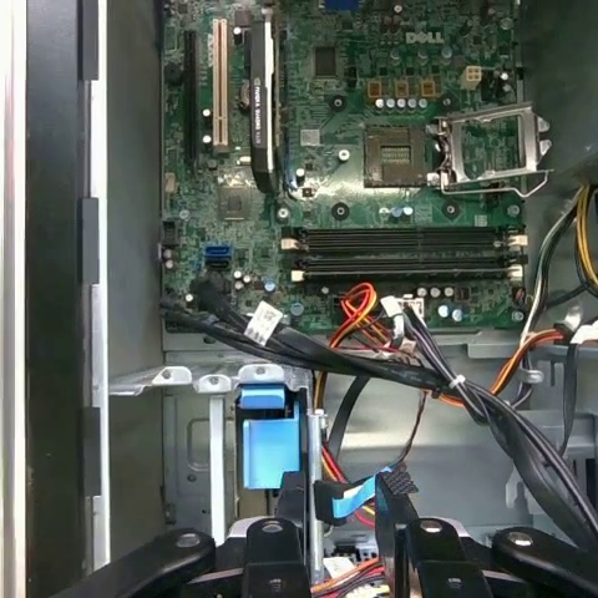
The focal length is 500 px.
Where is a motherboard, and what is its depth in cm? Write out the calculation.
Pixel: (345, 142)
Edges: (165, 166), (532, 166)
Size in the image = 532 - 165 = 367 px
Actual size: about 24.1 cm
Depth = focal length * actual size / size in the image = 500 * 24.1 / 367 = 32.8 cm
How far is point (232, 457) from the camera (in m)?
0.20
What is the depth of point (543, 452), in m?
0.25
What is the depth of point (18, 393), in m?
0.35
